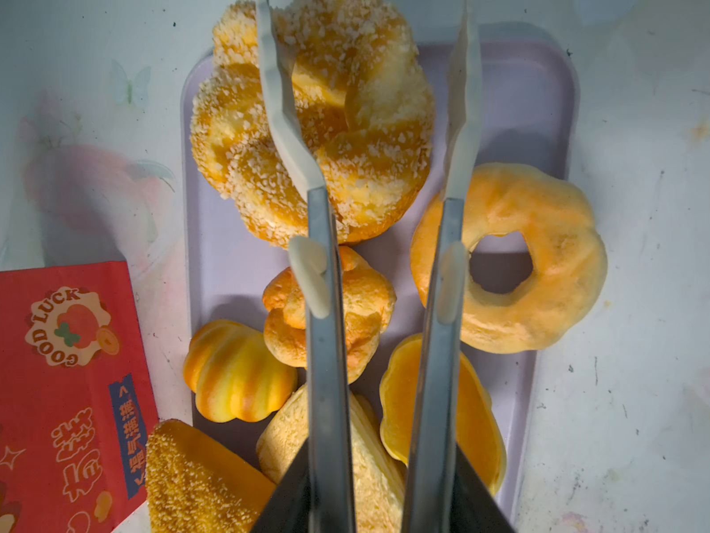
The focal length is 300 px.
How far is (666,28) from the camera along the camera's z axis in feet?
0.527

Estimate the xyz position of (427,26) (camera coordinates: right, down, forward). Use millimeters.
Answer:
(48, -143, 196)

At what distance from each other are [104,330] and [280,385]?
0.164 meters

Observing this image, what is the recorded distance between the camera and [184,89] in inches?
9.96

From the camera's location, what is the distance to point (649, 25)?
16.3cm

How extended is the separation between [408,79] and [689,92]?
0.553 ft

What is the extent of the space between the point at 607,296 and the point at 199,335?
29.5 centimetres

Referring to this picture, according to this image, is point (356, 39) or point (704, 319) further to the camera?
point (704, 319)

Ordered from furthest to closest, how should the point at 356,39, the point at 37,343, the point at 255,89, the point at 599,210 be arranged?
the point at 37,343 > the point at 599,210 > the point at 255,89 > the point at 356,39

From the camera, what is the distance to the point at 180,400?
296 millimetres

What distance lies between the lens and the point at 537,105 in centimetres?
18.1

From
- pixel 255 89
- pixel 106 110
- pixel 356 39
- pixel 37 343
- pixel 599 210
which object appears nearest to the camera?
pixel 356 39

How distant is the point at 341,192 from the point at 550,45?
0.505 ft

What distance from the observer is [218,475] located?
0.707ft

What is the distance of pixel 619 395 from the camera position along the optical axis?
184mm

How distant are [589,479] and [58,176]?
50.2 centimetres

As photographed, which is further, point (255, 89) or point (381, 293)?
point (381, 293)

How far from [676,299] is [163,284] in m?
0.389

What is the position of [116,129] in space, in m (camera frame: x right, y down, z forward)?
(-0.203, -0.109, 0.277)

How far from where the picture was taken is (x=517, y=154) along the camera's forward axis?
0.187m

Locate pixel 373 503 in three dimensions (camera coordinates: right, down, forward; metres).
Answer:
(0.011, 0.132, 0.173)

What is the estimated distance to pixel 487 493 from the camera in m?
0.064
